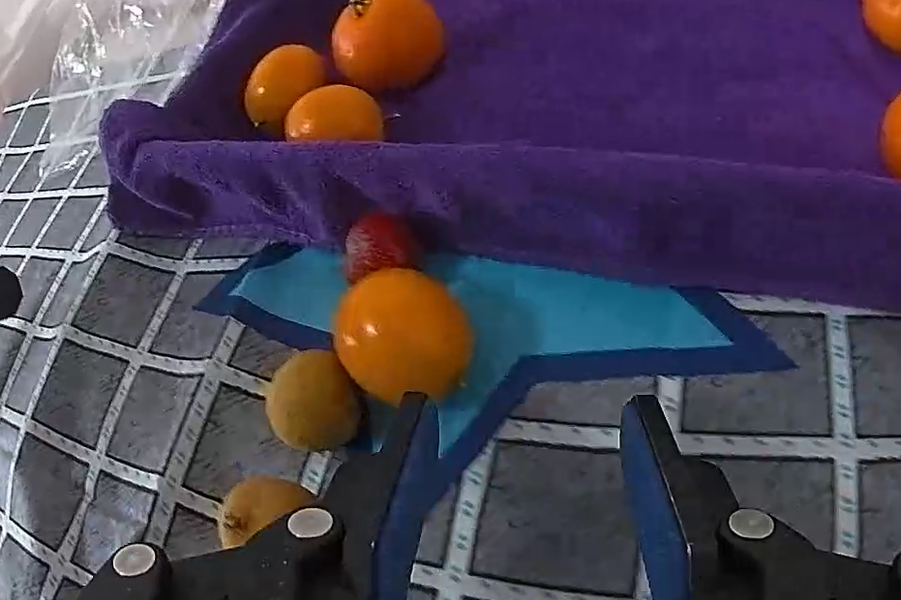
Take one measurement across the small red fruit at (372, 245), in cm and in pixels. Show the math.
Physical size ~ 2.0 cm
Edge pixels: (344, 253), (414, 234)
Size in pixels = sqrt((414 - 344)**2 + (253 - 234)**2) = 73 px
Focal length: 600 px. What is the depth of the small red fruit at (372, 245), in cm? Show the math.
Distance = focal length * physical size / size in pixels = 600 * 2.0 / 73 = 16.4 cm
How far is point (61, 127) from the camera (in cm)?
27.7
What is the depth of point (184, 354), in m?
0.168
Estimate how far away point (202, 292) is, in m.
0.182
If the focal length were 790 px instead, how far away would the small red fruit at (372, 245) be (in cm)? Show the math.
Distance = focal length * physical size / size in pixels = 790 * 2.0 / 73 = 21.6 cm
